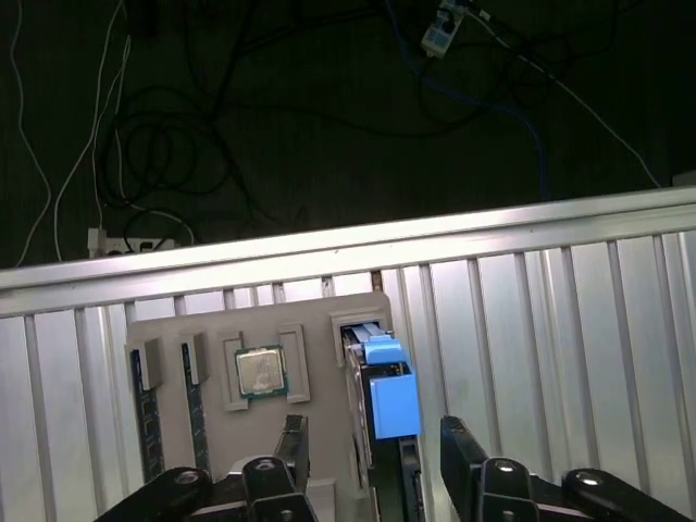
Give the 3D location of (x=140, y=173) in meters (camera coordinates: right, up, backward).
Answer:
(-0.568, 0.256, -1.172)

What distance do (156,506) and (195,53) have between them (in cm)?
130.8

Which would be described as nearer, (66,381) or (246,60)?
(66,381)

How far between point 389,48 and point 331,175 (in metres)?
0.389

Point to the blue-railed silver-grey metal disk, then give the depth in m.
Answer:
[393, 399], 0.187 m

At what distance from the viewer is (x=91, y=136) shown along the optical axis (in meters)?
1.177

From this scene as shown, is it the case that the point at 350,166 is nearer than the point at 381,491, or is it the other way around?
the point at 381,491

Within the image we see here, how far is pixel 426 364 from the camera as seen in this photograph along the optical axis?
347 millimetres

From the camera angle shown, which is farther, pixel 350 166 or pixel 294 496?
pixel 350 166

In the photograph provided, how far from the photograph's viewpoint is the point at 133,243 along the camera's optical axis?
3.776 feet

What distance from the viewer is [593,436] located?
0.350 meters

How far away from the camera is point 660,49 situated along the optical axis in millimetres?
1208

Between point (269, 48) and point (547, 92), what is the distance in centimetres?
78.3

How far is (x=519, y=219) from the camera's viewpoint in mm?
351

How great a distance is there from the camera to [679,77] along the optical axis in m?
1.209

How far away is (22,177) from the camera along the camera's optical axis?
3.856ft

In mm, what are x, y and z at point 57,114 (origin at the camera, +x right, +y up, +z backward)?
(-807, 421, -1180)

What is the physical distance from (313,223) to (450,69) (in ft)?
1.882
